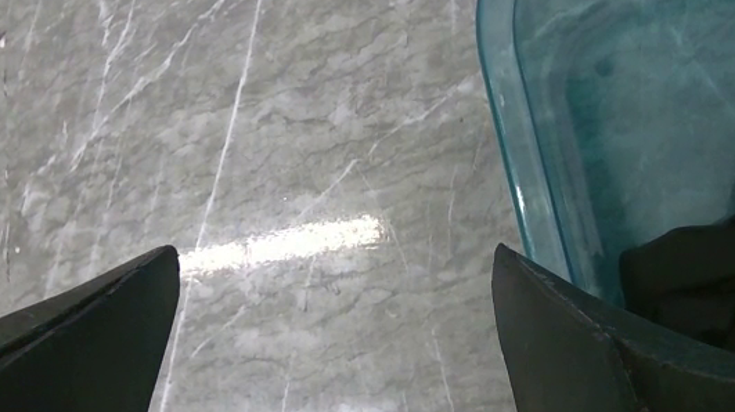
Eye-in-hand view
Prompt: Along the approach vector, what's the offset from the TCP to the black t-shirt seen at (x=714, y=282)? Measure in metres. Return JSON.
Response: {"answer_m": 0.023}

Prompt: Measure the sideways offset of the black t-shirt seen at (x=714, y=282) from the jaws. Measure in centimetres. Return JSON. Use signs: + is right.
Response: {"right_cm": 13.9}

